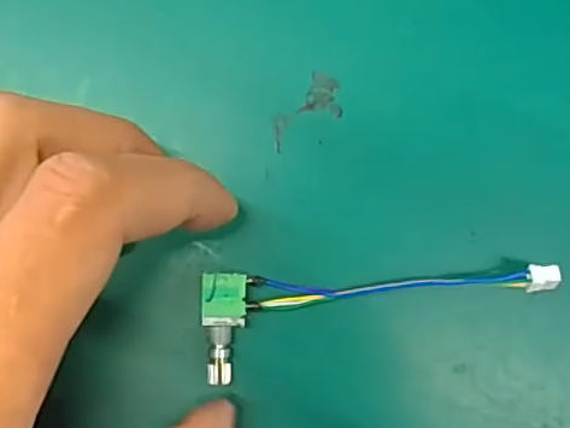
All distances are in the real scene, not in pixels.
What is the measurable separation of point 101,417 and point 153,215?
72mm

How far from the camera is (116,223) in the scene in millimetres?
131

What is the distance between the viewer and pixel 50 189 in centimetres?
12.6

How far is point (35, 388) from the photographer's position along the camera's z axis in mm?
120

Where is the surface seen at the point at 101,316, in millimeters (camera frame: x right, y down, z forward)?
(-49, 27, 186)

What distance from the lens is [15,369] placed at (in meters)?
0.116

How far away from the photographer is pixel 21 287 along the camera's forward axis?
118 millimetres

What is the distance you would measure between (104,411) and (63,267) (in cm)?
7.5

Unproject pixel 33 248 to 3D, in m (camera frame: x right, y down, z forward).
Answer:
(-0.044, 0.006, 0.121)

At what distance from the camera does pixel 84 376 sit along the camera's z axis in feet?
0.601

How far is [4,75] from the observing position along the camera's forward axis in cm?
18.8

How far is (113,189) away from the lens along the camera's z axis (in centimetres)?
13.0

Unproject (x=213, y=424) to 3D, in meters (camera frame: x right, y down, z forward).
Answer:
(-0.016, 0.048, 0.161)

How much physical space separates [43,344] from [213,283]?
0.205ft

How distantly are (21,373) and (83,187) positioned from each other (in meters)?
0.034

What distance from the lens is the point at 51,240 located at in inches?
4.83

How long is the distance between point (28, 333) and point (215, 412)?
59 millimetres
